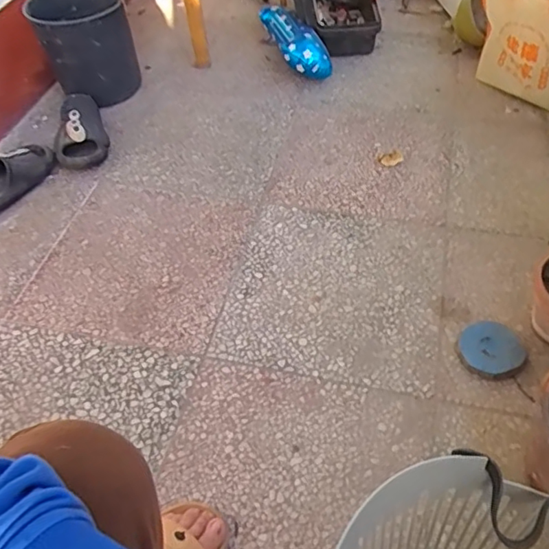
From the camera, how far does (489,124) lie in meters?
1.358

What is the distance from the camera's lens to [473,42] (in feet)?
5.291

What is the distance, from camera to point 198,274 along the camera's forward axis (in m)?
1.105

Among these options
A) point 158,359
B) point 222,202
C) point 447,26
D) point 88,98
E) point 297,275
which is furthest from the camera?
point 447,26

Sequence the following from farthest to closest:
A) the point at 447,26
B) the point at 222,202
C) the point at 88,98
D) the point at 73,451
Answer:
the point at 447,26 → the point at 88,98 → the point at 222,202 → the point at 73,451

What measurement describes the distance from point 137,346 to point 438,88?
109.6 cm

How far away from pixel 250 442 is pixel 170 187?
26.55 inches

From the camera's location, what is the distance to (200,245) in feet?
3.767

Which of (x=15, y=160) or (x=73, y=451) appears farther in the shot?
(x=15, y=160)

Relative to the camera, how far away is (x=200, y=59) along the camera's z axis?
64.34 inches

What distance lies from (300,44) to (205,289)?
814 mm

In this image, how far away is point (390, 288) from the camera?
3.402 ft

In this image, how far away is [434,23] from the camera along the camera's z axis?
173.5 cm

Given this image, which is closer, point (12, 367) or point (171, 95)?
point (12, 367)

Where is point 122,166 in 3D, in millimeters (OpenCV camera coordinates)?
(-379, -269, 1361)

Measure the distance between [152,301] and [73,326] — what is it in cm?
15.0

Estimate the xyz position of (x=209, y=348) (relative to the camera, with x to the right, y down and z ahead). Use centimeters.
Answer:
(-11.7, 13.4, 98.6)

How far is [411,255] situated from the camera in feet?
3.567

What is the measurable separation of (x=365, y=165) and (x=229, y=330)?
0.542 m

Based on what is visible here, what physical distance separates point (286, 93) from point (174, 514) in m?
1.143

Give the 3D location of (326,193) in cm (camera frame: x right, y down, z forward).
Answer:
(11.8, -18.5, 123.0)

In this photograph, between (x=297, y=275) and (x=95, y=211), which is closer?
(x=297, y=275)

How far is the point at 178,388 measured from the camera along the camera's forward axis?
936 millimetres
